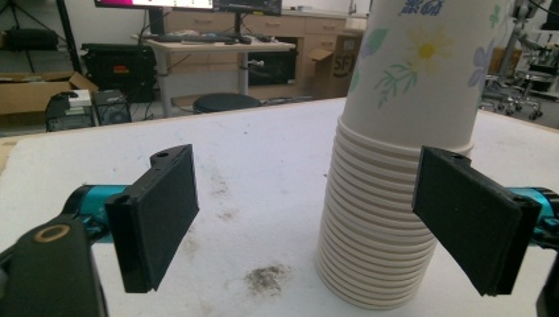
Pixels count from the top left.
**Of pixel <249, 239> and pixel <388, 204>, which is a longer way from the camera?**
Pixel <249, 239>, it's more distant.

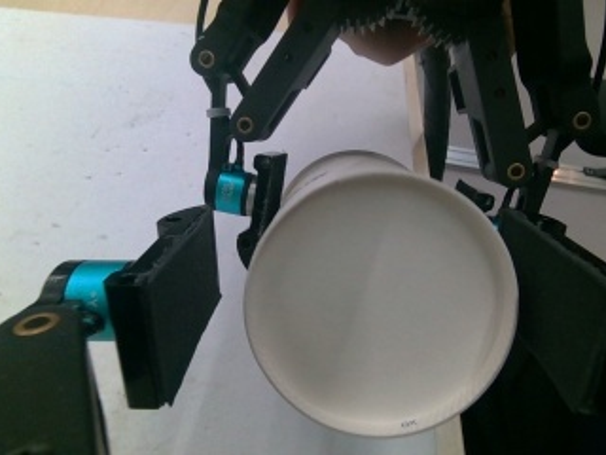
**Of pixel <201, 366> and pixel <552, 304>, which is a longer way from the camera?**
Pixel <201, 366>, it's more distant.

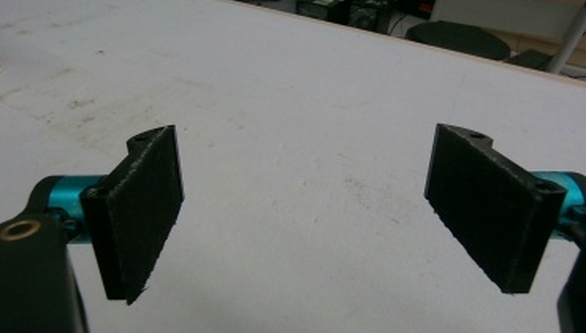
**Of pixel <29, 45> and pixel <105, 264>, which is a longer way from the camera?**
Pixel <29, 45>, it's more distant.

